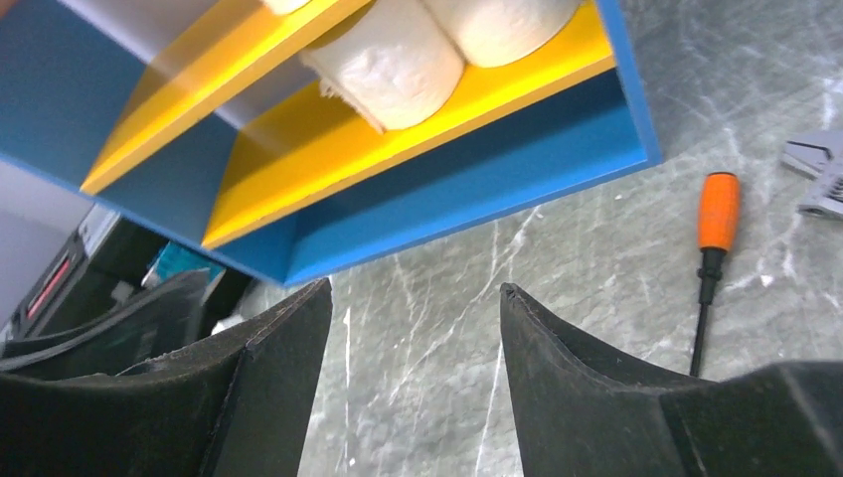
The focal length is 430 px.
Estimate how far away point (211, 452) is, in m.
0.07
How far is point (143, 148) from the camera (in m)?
0.38
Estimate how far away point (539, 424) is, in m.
0.09
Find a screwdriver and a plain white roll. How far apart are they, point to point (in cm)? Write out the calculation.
Screwdriver: at (721, 188), depth ≈ 33.1 cm
Plain white roll: at (385, 60), depth ≈ 33.4 cm
Difference across the image ≈ 27.8 cm
Depth difference = 33.4 - 33.1 = 0.3 cm
Straight-line distance = √(difference across the image² + depth difference²) = √(27.8² + 0.3²) = 27.8 cm
